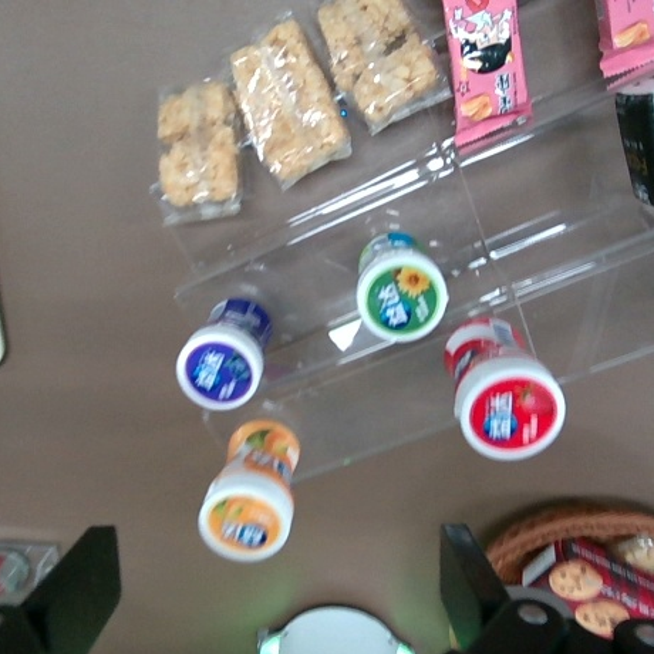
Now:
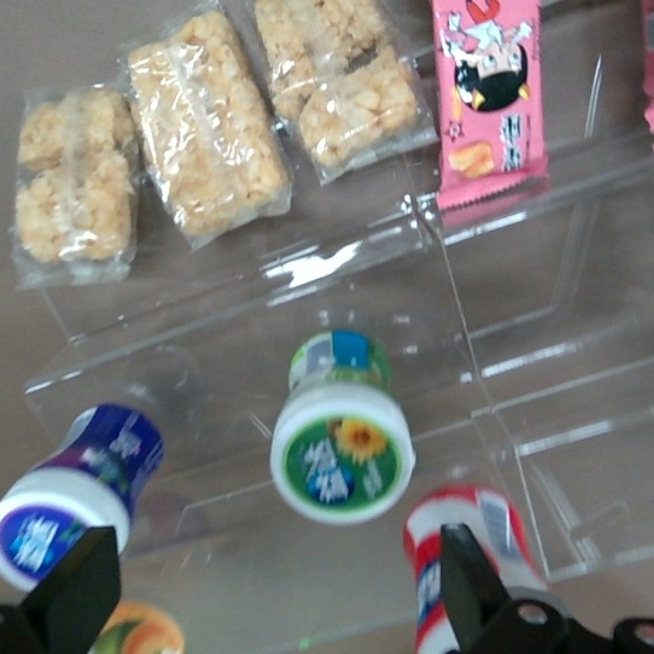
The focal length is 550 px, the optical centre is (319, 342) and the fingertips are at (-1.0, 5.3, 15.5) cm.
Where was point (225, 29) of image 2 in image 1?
[298, 31]
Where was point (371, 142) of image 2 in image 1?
[406, 102]
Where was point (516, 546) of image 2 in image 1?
[516, 344]
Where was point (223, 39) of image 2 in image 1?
[298, 38]
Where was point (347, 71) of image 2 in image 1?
[386, 54]
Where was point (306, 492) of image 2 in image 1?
[380, 320]
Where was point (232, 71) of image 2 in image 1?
[305, 61]
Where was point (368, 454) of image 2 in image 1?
[418, 291]
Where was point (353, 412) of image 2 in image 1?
[407, 263]
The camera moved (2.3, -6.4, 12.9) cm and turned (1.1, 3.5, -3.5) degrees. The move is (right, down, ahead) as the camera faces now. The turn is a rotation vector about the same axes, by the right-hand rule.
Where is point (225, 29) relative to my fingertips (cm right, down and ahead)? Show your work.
In image 1: (298, 31)
Lens distortion: small
Corrected for the turn = (298, 31) rotated by (-1.1, -3.5, 3.5) degrees = (283, 42)
Shift in x = 283 − 225 = 58 px
Pixels from centre = 283 − 319 = -36 px
Depth = (focal length × move right − pixels from centre × move ahead) ÷ shift = (550 × 2.3 − (-36) × 12.9) ÷ 58 = (1265 − (-464.4)) ÷ 58 = 1729.4 ÷ 58 = 29.8 cm
Right of the camera ≈ -5.1 cm
Down from the camera ≈ -17.2 cm
Offset = (right, down, depth) − fingertips = (-5.1, -17.2, 29.8) − (-1.0, 5.3, 15.5) = (-4.1, -22.5, 14.3) cm
Between the fingers? no
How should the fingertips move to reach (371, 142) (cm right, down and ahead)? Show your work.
In image 1: (406, 102)
Lens distortion: small, but the parallax is too slight for a reliable depth
Estimated depth ≈ 27.6 cm
Right of the camera = (x − centre x) × depth ÷ focal length = (371 − 319) × 27.6 ÷ 550 = 2.6 cm
Down from the camera = (y − centre y) × depth ÷ focal length = (142 − 342) × 27.6 ÷ 550 = -10.0 cm
Offset = (right, down, depth) − fingertips = (2.6, -10.0, 27.6) − (-1.0, 5.3, 15.5) = (3.6, -15.3, 12.1) cm
Between the fingers? no
